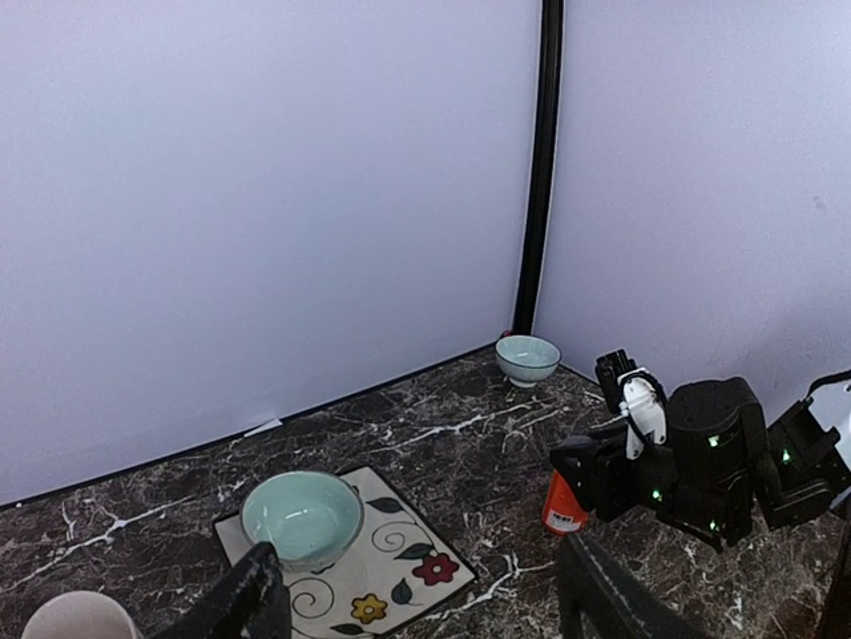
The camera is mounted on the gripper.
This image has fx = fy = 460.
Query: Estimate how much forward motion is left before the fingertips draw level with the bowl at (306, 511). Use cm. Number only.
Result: 26
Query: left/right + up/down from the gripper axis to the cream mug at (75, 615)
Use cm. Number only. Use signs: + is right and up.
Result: -24, -18
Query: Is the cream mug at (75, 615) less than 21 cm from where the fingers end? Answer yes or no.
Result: No.
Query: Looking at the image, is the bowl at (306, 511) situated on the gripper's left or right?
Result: left
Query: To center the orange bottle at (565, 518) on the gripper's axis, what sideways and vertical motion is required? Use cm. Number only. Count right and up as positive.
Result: 16, -29
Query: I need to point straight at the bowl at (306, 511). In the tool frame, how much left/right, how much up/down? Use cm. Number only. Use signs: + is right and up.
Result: -12, -27
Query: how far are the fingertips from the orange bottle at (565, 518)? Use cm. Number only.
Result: 42
